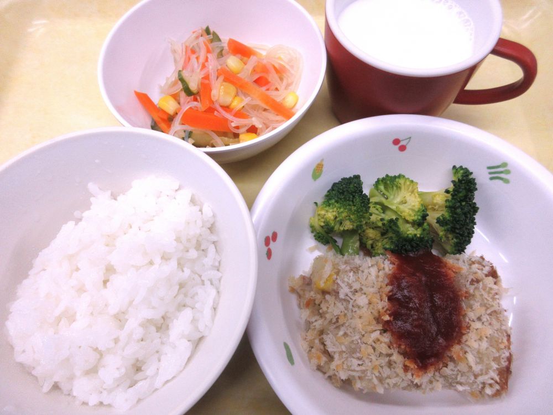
Prompt: Determine whether the white rice is wider than 8 inches.
1. Yes 2. No
Response: 2

Prompt: Is the breadth of the brown sauce smaller than 0.5 inches?
1. Yes 2. No
Response: 2

Prompt: For the brown sauce and the carrot strip @ (256,93), whose distance to the camera is larger?
1. the brown sauce 2. the carrot strip
Response: 2

Prompt: Of the steamed broccoli floret @ (453,211) and the white rice, which sits deeper in the scene?
1. the white rice 2. the steamed broccoli floret
Response: 2

